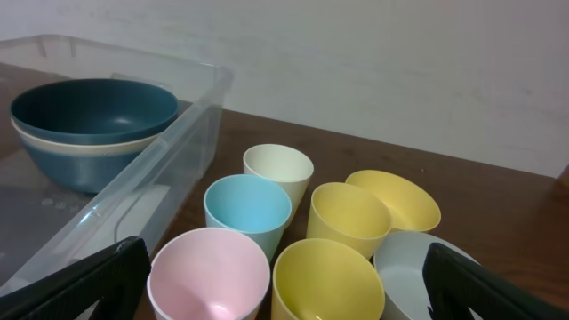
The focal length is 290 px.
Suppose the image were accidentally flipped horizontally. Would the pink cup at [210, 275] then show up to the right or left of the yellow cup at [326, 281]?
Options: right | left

right

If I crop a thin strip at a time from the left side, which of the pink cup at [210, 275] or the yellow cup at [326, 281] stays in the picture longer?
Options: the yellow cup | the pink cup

the yellow cup

